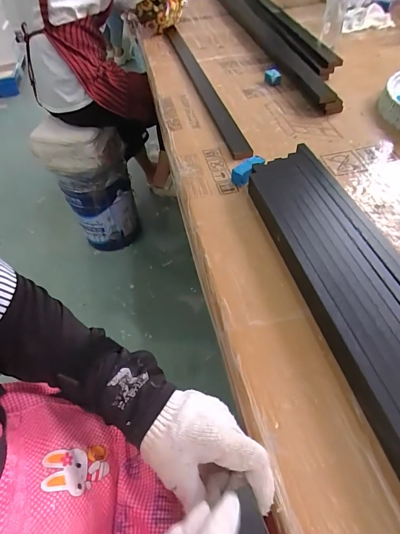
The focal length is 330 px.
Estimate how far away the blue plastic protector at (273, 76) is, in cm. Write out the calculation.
Opposite edges: (272, 67), (272, 86)
Physical size ≈ 4.1 cm
Size in the image = 86 − 67 = 19 px
Distance = focal length × physical size / size in the image = 330 × 4.1 / 19 = 71.2 cm
